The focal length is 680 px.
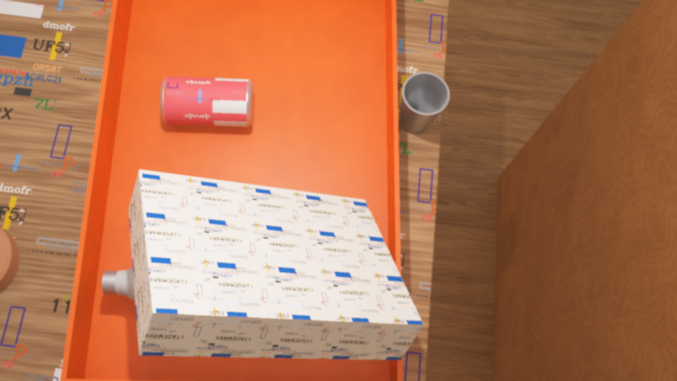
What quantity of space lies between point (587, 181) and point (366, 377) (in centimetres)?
57.2

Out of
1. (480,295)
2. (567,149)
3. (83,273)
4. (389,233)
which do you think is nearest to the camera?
(83,273)

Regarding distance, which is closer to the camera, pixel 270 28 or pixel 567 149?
pixel 270 28

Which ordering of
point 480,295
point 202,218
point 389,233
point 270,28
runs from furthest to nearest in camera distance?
point 480,295 > point 270,28 > point 389,233 > point 202,218

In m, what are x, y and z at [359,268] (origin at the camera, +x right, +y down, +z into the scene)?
(0.023, 0.086, 0.750)

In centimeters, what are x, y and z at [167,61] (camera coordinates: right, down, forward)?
(-25.4, -19.1, 101.5)

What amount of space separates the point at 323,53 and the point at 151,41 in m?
0.258

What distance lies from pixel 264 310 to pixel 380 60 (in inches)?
20.33

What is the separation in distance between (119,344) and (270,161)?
316 millimetres

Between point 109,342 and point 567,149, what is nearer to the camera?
point 109,342

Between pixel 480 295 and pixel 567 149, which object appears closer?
pixel 567 149

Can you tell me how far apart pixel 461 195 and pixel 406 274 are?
35.56 inches

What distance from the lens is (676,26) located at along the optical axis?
94.8 centimetres

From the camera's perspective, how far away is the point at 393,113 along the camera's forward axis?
933 millimetres

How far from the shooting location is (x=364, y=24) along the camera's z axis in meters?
1.055

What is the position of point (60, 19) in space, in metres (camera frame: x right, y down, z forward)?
(-0.419, -0.257, 1.030)

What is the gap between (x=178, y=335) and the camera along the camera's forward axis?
62.1 cm

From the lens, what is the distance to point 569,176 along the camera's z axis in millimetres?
1294

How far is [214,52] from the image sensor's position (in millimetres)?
1024

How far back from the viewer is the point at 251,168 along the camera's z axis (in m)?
0.968

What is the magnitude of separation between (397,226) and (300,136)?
0.694ft

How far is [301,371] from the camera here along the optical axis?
2.898 ft

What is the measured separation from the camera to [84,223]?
33.68 inches
